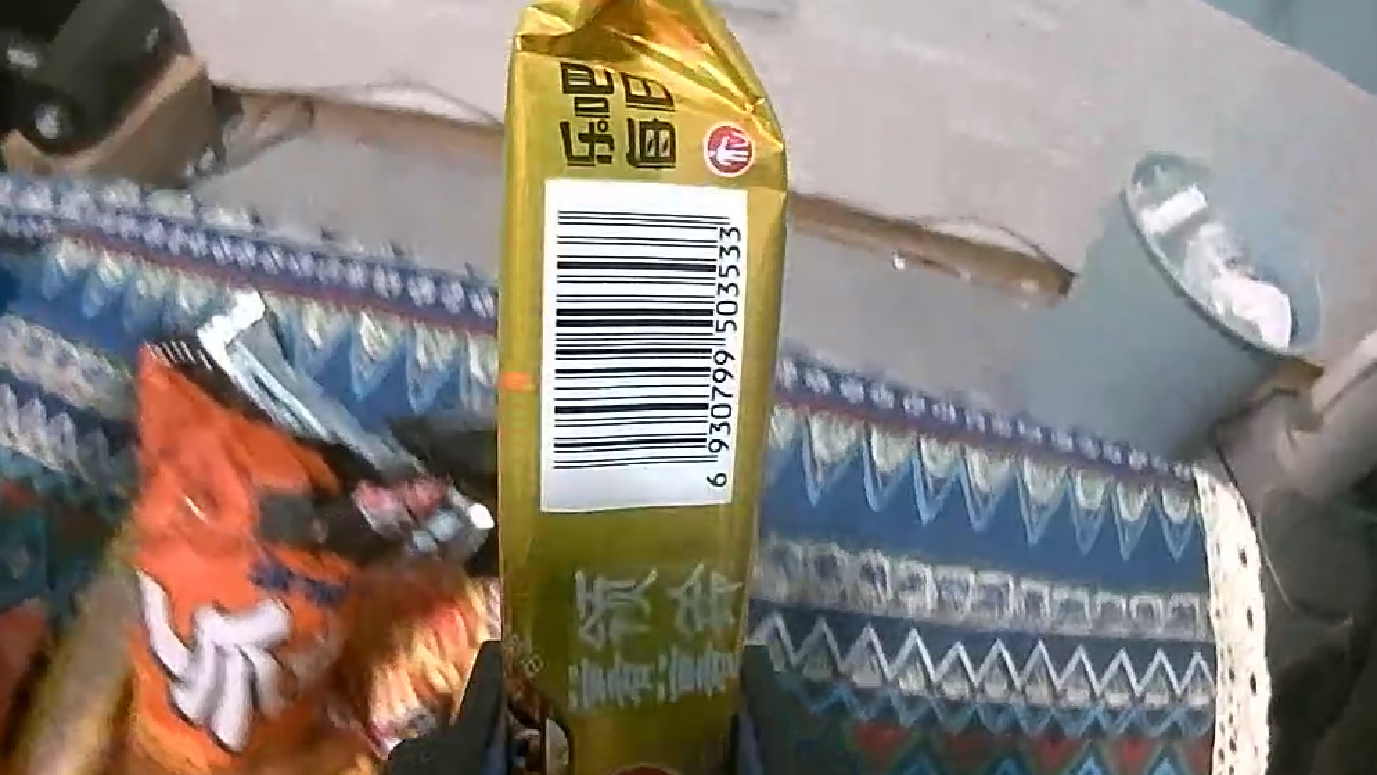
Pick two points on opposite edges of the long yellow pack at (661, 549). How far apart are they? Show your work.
True span ≈ 2.8 cm
Edges: (501, 544), (750, 552)
Span in pixels = √((750 − 501)² + (552 − 544)²) = 249 px
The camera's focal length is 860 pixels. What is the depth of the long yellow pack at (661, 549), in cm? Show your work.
Depth = focal length × true span ÷ span in pixels = 860 × 2.8 ÷ 249 = 9.7 cm
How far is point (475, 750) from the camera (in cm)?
9.1
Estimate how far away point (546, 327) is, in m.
0.087
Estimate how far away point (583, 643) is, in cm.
9.3
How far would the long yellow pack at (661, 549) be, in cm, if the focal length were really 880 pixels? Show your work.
Depth = focal length × true span ÷ span in pixels = 880 × 2.8 ÷ 249 = 9.9 cm
